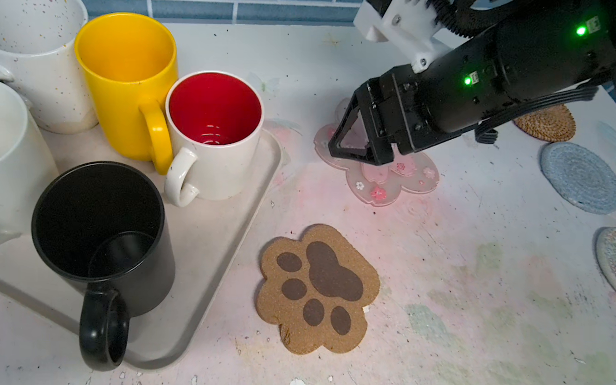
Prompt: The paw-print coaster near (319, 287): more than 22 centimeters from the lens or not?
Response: yes

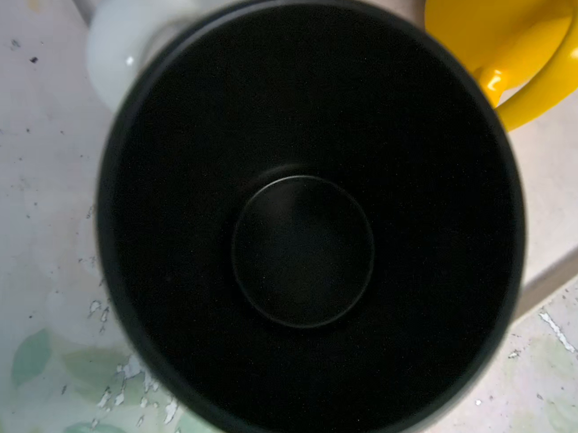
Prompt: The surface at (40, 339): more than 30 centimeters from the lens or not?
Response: no

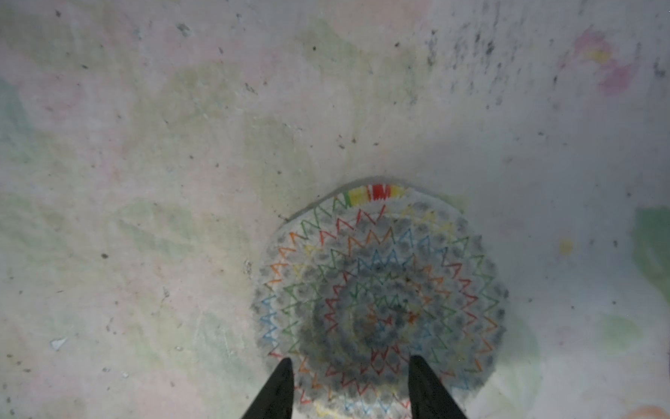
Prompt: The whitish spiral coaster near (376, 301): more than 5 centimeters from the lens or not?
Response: yes

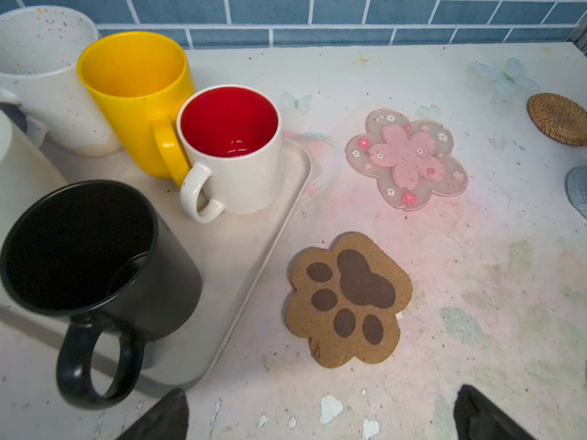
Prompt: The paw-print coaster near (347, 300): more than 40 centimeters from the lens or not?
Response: no

